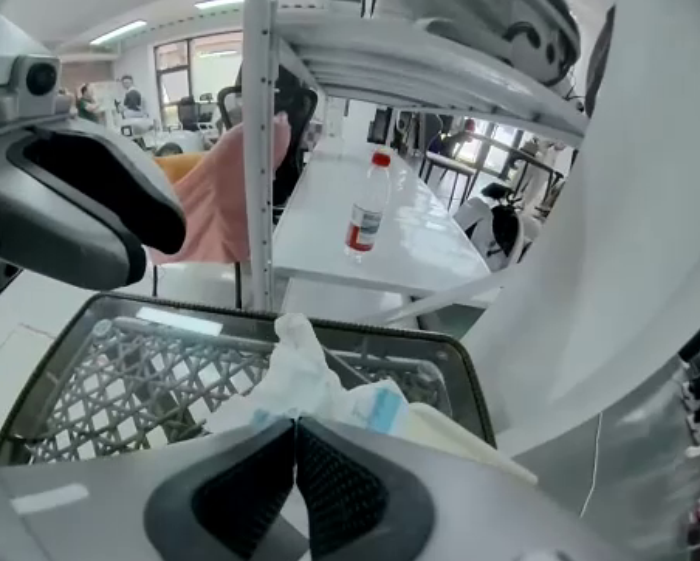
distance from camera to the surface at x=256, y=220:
0.36 m
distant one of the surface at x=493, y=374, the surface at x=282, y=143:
the surface at x=282, y=143
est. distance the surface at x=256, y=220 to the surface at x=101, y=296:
0.31 m
